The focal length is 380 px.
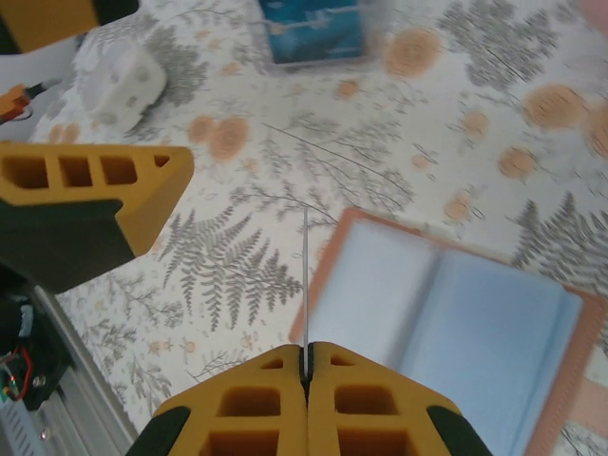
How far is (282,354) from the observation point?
83 mm

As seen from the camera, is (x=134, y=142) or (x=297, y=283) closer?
(x=297, y=283)

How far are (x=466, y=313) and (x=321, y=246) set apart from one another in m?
0.11

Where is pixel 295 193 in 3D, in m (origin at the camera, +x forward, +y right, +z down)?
(0.299, -0.007, -0.027)

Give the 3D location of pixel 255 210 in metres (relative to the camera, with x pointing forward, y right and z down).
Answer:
(0.314, -0.042, -0.014)

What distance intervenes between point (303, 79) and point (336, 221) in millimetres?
135

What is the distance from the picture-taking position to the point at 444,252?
8.87 inches

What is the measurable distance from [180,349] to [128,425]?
3.31 inches

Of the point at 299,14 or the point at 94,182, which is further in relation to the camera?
the point at 299,14

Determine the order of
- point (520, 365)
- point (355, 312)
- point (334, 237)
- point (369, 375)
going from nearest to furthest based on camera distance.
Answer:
point (369, 375) < point (520, 365) < point (355, 312) < point (334, 237)

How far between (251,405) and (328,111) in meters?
0.27

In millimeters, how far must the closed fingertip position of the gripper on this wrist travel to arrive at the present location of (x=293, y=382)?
23

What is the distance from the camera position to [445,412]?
61mm

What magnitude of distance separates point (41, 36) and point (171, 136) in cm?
22.1

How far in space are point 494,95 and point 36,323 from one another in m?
0.49

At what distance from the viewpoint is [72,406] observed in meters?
0.36

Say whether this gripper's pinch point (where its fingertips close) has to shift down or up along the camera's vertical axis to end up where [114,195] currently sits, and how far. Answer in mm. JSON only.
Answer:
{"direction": "up", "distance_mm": 44}

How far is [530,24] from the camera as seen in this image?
0.793 ft

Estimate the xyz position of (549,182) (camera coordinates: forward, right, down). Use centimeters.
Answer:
(21.5, 14.2, -2.6)

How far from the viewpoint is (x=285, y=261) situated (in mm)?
288

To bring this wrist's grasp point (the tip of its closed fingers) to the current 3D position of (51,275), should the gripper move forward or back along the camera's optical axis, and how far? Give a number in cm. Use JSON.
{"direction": "forward", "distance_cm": 2.7}

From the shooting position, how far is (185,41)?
0.42m

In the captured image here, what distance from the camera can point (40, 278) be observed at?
0.392 ft

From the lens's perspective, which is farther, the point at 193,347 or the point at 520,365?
the point at 193,347

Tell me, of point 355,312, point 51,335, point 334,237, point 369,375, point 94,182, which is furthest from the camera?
point 51,335

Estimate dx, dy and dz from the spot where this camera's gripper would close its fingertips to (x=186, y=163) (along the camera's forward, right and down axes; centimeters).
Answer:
(3.9, -4.3, -5.7)

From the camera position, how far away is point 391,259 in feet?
0.78
